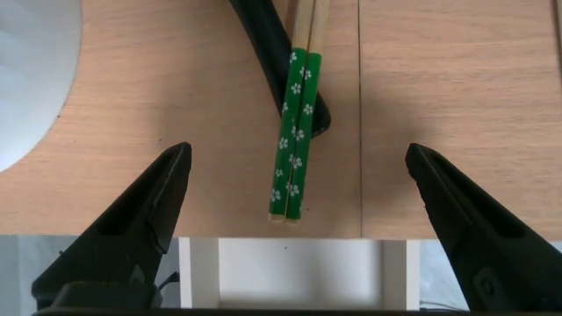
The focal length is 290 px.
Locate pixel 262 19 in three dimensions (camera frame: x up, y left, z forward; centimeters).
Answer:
(7.0, 0.9, 14.6)

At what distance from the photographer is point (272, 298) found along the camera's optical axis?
57.9 cm

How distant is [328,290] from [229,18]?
53.5 cm

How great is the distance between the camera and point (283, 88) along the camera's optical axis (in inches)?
5.80

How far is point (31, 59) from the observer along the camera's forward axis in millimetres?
156

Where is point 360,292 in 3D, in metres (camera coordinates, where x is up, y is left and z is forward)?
(-0.260, -0.156, 0.550)

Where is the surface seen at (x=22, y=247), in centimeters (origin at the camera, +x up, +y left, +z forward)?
(-32.2, 92.4, 102.7)

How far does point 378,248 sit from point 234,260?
11.10 inches

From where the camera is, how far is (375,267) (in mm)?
545

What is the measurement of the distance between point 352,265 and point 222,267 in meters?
0.259

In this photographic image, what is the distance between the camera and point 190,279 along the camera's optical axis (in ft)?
1.530

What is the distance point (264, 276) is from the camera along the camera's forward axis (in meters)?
0.577

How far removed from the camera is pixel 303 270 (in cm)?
56.2

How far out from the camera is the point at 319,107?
0.147m

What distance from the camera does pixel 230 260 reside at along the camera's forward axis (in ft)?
1.912
